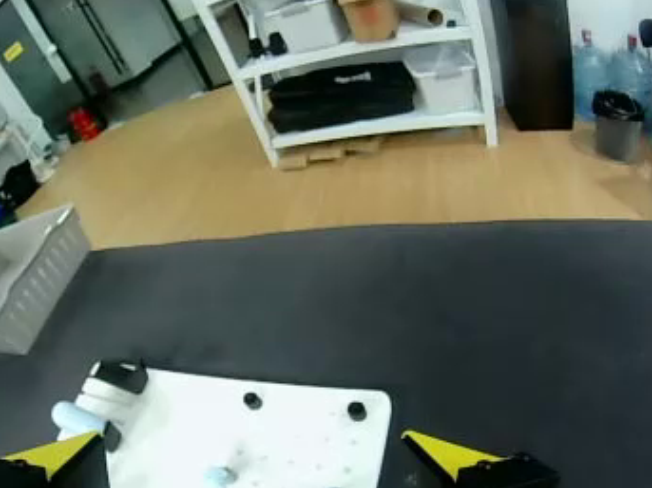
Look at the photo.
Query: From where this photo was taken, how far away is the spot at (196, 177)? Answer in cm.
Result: around 231.2 centimeters
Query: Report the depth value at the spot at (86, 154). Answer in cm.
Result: around 362.3 centimeters
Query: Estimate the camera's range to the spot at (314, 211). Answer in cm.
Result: around 173.7 centimeters
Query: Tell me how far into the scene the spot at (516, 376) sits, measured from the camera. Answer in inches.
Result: around 9.9 inches
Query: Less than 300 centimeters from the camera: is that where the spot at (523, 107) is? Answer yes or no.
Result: yes
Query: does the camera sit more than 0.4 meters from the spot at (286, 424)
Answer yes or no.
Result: no
